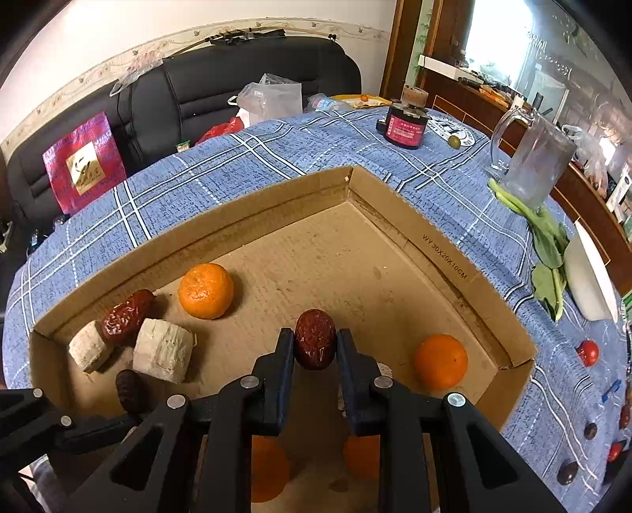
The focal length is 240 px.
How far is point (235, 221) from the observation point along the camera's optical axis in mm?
159

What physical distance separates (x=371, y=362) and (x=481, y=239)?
158mm

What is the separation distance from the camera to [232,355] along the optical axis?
129 millimetres

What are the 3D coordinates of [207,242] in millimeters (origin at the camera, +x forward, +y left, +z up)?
(156, 72, 20)

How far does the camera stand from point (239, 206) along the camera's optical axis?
6.05 inches

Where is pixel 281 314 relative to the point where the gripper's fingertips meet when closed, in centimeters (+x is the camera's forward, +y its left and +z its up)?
(1.7, 2.0, 1.1)

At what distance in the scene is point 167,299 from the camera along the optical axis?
0.477 feet

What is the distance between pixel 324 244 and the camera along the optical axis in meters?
0.180

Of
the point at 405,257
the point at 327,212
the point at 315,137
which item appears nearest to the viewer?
the point at 405,257

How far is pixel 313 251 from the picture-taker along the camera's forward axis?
0.176 metres

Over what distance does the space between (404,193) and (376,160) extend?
0.276 feet

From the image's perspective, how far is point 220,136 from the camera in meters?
0.251

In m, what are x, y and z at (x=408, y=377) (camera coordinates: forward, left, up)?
(0.129, -0.058, -0.064)

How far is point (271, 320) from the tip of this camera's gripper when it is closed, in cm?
3.1

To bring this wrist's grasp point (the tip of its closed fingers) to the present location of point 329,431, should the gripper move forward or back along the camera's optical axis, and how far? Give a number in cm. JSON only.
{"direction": "back", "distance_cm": 1.9}

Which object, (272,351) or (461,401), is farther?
(272,351)

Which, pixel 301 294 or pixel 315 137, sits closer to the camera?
pixel 301 294

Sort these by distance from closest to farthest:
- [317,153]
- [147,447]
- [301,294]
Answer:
[147,447], [301,294], [317,153]

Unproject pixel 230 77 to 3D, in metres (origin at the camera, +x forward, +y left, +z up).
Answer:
(0.691, 0.326, 0.777)

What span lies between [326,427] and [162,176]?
0.272m

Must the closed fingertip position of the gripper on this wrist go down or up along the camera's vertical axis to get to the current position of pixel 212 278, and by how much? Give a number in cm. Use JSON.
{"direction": "up", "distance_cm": 3.3}

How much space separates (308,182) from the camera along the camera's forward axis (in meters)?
0.173

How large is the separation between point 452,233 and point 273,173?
18.1 centimetres

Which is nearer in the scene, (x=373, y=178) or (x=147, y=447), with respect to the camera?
(x=147, y=447)

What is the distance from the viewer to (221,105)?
744 millimetres

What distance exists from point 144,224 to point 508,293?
0.340m

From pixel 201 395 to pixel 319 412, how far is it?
6.7 centimetres
